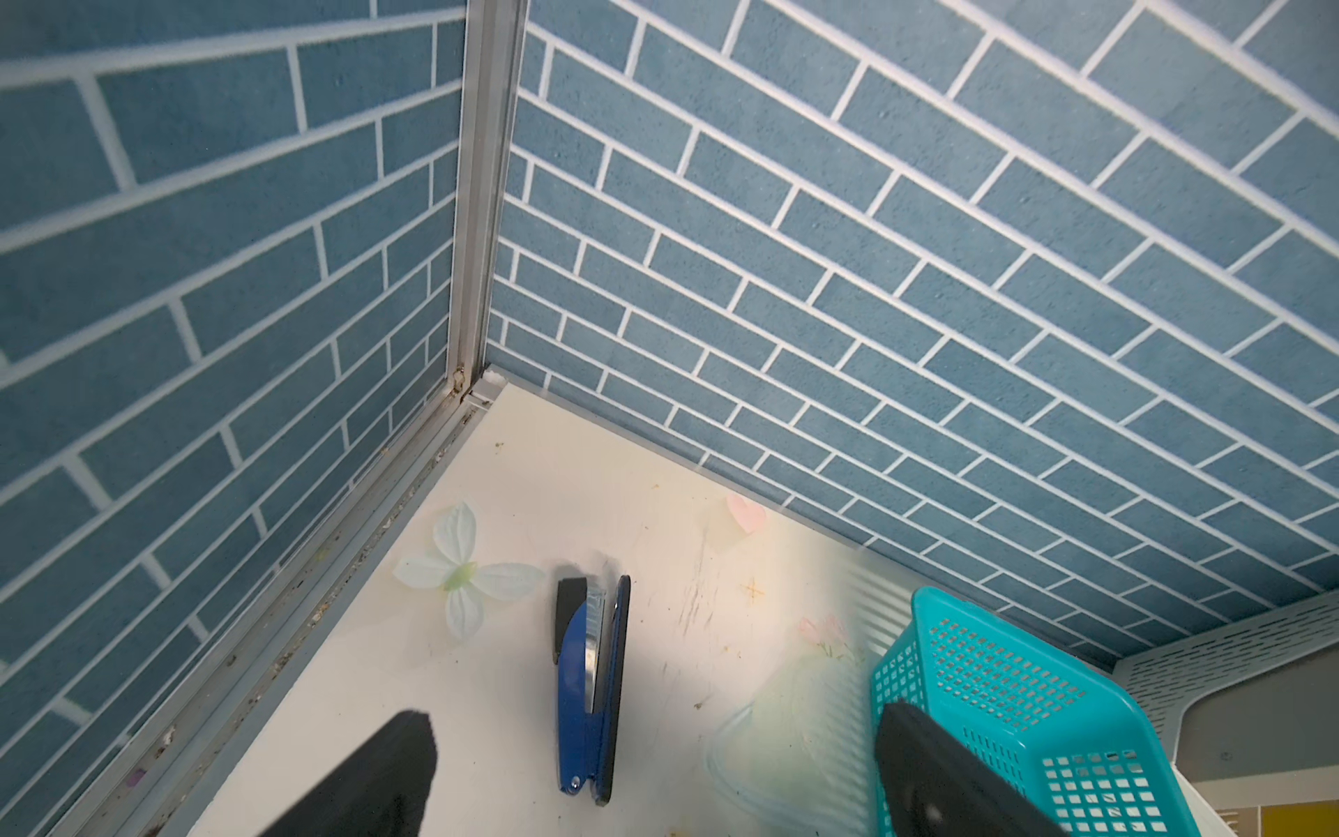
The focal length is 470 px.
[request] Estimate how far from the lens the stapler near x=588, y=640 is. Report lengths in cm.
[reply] Close to 37.7 centimeters.
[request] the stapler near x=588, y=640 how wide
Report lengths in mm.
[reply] Best guess: 47 millimeters.
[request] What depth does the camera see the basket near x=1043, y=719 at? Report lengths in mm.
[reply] It's roughly 475 millimeters from the lens.
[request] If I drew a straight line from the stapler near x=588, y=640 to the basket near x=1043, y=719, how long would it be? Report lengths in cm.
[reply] Roughly 47.5 centimeters.
